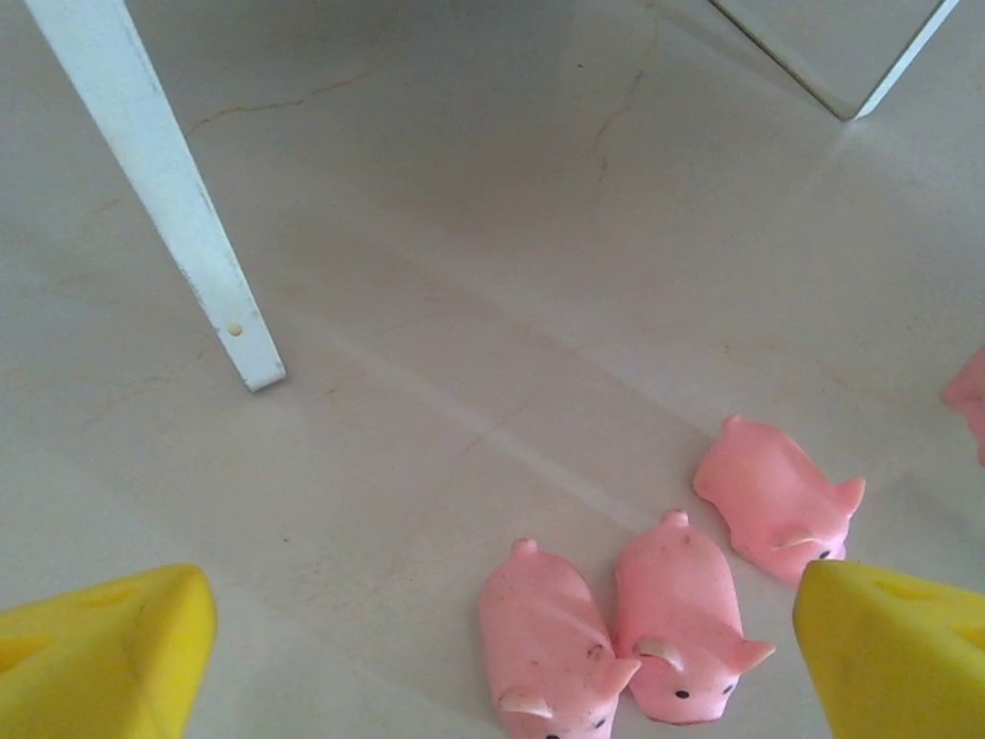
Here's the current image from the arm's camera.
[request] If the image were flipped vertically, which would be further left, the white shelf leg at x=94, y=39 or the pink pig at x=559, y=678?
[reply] the white shelf leg
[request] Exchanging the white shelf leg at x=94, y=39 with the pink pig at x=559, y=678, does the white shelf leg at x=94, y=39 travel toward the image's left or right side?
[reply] right
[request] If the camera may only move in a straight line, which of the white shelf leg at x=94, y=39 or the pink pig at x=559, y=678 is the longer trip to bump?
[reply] the pink pig
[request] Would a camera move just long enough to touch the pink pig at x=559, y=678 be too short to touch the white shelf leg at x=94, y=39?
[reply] no
